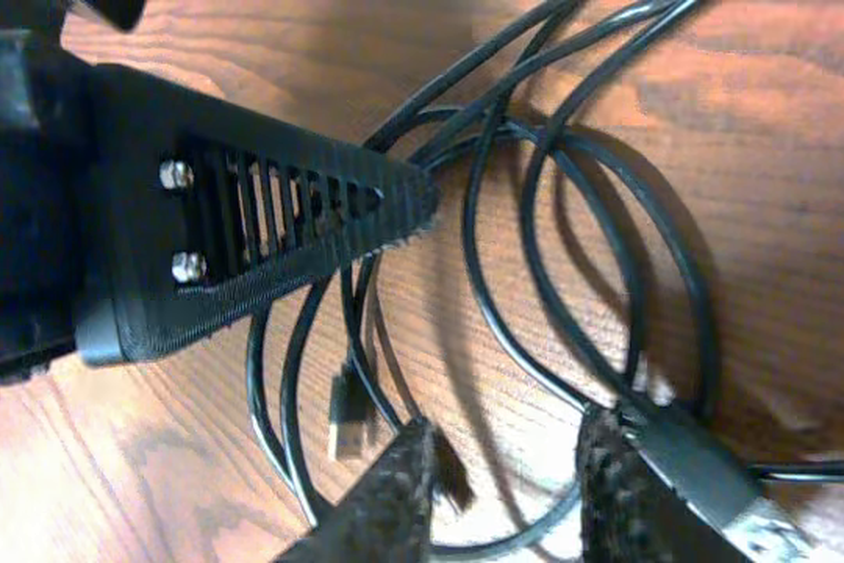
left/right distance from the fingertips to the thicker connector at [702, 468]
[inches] Lining my fingers up with the thicker connector at [702, 468] takes a sideways move of 1.9 in to the right.
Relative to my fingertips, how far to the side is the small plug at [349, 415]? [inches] The left-right offset of the small plug at [349, 415] with respect to the end effector is 2.2 in to the left.
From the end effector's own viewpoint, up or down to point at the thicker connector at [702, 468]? As shown by the wrist cam, the gripper reaches the thicker connector at [702, 468] in aim by moving down.
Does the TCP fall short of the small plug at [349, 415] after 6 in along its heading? no
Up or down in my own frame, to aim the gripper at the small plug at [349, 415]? In the gripper's frame, the vertical direction toward the small plug at [349, 415] is down.
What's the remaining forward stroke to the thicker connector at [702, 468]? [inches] Measured along the approach axis, the fingertips are short of the thicker connector at [702, 468] by 0.7 in.
